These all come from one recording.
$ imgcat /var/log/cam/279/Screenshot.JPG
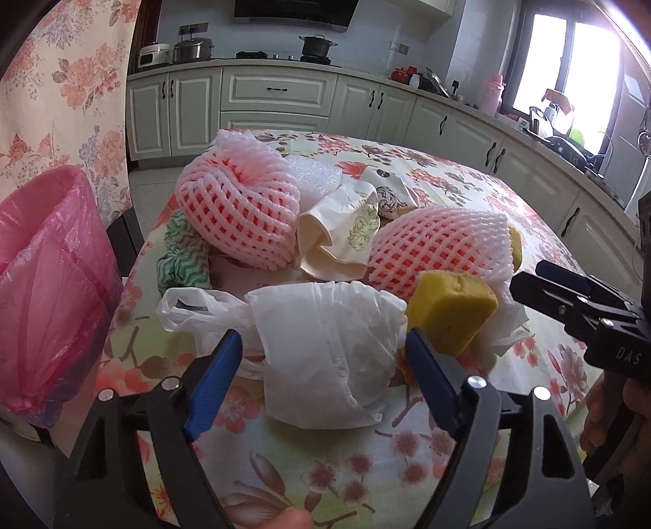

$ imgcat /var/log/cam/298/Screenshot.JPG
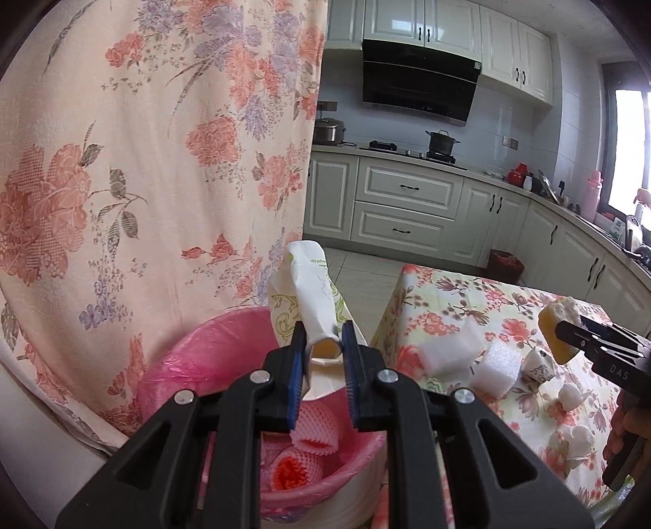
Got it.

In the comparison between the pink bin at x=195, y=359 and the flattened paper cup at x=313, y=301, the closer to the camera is the flattened paper cup.
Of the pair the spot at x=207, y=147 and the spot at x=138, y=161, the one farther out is the spot at x=207, y=147.
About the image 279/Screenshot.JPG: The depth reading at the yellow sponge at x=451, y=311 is 12 cm.
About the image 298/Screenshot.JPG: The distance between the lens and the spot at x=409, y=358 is 35 cm.
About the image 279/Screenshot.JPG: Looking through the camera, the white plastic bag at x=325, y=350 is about 10 cm away.
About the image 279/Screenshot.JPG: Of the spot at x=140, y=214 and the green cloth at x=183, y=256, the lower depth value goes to the green cloth at x=183, y=256.
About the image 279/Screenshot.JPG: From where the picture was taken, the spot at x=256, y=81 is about 122 cm away.
